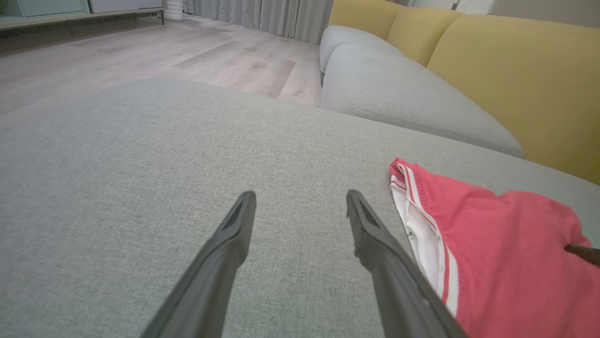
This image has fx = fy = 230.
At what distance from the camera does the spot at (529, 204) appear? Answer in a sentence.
I'd estimate 22.0 cm.

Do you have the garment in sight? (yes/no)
yes

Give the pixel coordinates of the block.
The camera can't see the block from here.

